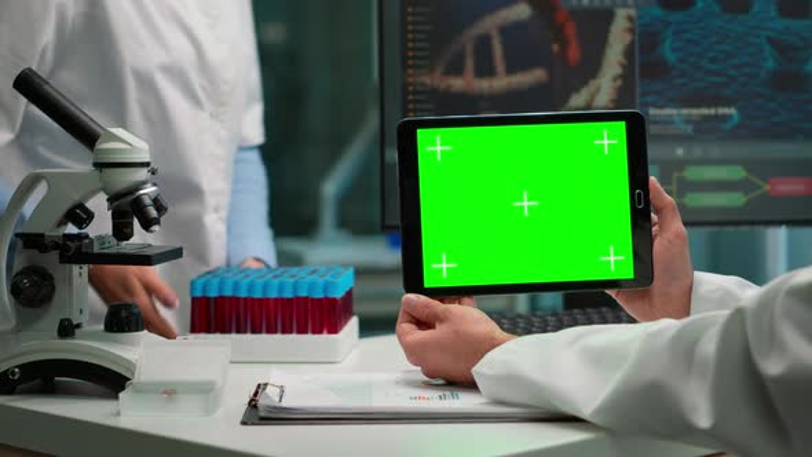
lens-to-keyboard at pixel 559,320 distance (centimeters):
172
dist the blood sample tube at pixel 198,306 to the keyboard at pixel 559,320 (centimeters):
40
far object the blood sample tube at pixel 198,306 vs the clipboard at pixel 377,402:
blood sample tube
measured distance the clipboard at pixel 377,402 to the point at 702,168 (centimeters):
65
the tablet at pixel 525,204 depth (from camera) (centimeters):
158
